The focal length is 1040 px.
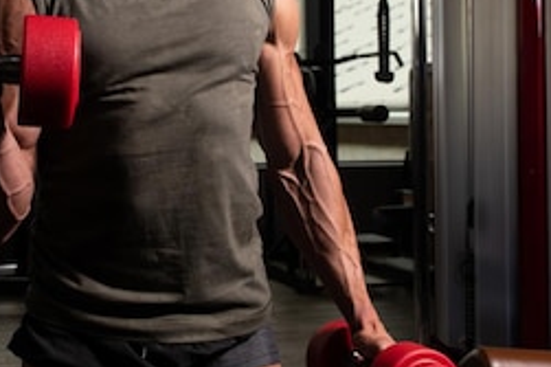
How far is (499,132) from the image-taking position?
3538mm

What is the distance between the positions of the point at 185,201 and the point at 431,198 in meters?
2.62

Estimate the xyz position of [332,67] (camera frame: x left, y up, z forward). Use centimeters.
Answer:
(-34, 70, 623)

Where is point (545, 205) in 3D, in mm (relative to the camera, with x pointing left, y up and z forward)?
(-871, -67, 3433)

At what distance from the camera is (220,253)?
4.36 ft

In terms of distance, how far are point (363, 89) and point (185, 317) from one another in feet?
19.3

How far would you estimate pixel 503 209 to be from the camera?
356 centimetres

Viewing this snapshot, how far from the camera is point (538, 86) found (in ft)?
11.1

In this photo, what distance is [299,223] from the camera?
4.88 feet

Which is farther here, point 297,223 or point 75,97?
point 297,223

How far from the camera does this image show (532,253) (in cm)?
346

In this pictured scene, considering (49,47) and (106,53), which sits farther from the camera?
(106,53)

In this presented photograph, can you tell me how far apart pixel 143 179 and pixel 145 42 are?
17cm

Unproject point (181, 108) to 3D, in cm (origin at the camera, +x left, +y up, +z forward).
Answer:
(12, 9, 129)

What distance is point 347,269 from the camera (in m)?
1.46

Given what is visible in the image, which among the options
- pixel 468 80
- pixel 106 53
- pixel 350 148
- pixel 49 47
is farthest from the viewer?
pixel 350 148

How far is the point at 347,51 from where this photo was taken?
6938mm

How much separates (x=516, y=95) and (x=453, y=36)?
397 millimetres

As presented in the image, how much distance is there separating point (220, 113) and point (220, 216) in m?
0.13

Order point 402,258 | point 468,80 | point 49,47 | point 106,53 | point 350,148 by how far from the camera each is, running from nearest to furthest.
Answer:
point 49,47 < point 106,53 < point 468,80 < point 402,258 < point 350,148

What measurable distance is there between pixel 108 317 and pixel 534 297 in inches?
95.5

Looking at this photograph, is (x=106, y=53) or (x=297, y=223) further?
(x=297, y=223)

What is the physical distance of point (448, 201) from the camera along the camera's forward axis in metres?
3.76
